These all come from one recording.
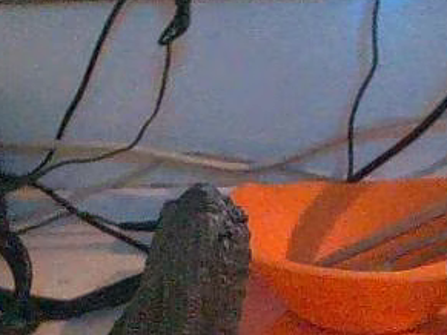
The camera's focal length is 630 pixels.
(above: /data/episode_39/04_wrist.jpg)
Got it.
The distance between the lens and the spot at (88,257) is 19 in.
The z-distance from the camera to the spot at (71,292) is 17 in.
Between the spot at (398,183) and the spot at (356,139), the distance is 3 in.
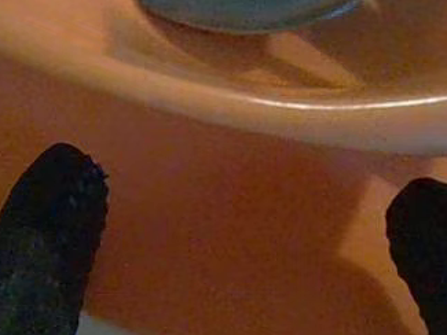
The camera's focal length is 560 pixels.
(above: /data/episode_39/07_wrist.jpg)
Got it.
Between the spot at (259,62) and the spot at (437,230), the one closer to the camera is the spot at (437,230).
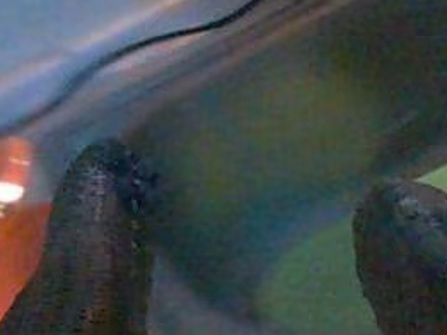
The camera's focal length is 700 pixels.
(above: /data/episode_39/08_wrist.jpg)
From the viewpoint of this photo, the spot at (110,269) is 3 in away.
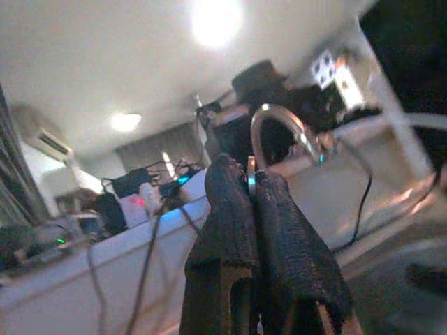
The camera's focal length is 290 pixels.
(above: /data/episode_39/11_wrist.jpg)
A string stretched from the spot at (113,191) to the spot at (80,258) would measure 6 in.
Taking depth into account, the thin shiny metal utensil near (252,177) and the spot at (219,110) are 27 in apart.
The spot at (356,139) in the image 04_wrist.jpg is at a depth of 19 in.
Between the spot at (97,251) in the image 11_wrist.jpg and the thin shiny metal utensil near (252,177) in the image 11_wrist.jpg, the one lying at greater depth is the spot at (97,251) in the image 11_wrist.jpg.
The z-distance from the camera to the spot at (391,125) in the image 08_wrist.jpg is 21 in.
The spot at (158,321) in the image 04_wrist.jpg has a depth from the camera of 3 in.
